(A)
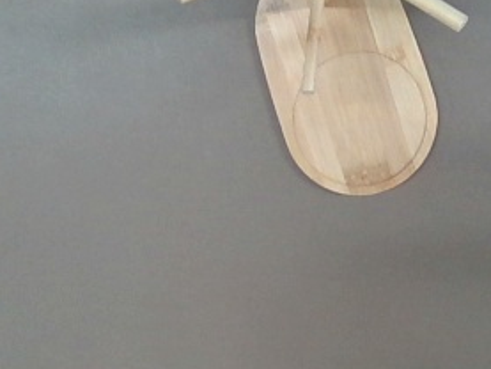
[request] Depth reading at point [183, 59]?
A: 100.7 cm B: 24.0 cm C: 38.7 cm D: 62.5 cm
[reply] D: 62.5 cm
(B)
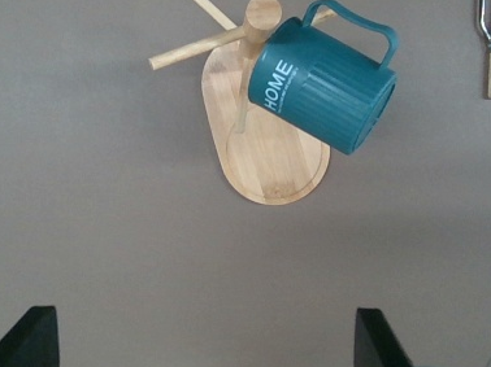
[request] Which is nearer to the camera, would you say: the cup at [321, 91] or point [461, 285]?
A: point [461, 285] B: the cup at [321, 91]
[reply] B: the cup at [321, 91]
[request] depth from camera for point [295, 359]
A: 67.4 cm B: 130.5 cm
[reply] A: 67.4 cm
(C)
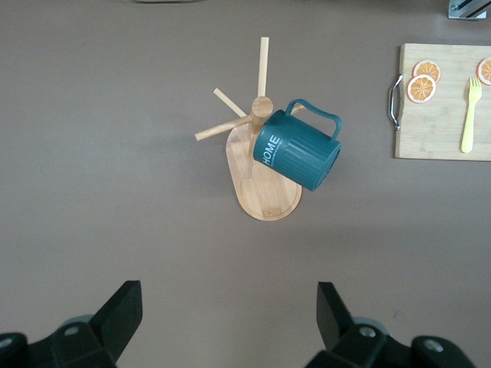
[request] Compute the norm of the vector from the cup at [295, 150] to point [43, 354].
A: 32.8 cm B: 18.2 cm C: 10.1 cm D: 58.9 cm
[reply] A: 32.8 cm
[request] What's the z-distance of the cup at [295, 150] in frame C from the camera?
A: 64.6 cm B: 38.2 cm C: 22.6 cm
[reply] B: 38.2 cm
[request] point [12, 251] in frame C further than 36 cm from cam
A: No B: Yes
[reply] B: Yes
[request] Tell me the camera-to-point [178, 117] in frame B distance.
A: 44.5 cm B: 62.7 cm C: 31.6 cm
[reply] B: 62.7 cm
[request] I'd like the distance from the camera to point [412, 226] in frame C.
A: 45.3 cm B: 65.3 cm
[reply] B: 65.3 cm
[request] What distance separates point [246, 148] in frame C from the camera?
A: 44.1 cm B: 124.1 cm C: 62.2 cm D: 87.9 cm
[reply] C: 62.2 cm
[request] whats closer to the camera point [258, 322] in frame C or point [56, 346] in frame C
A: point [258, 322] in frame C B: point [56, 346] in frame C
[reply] B: point [56, 346] in frame C
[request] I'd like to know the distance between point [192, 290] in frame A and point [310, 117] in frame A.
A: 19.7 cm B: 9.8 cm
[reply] A: 19.7 cm
